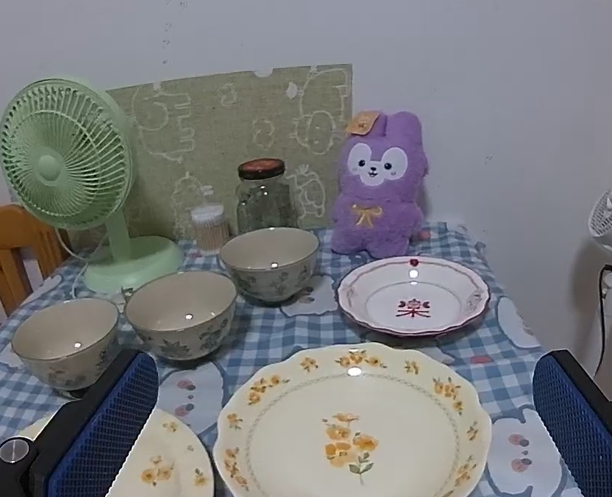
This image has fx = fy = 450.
> distance camera the tabletop at pixel (502,335)
No need to be exact.
~458 millimeters
> distance camera pixel (607,14)
No need to be exact.
~593 millimeters
> distance camera pixel (333,25)
No need to be exact.
~642 millimeters
